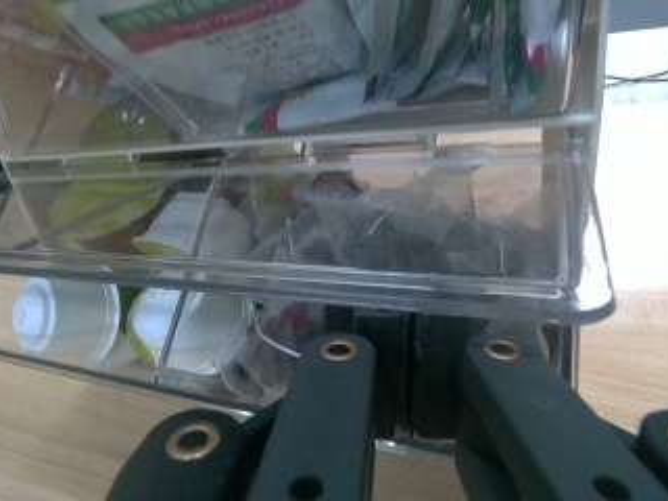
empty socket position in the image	no empty socket in this image
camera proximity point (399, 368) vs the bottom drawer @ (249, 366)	point (399, 368)
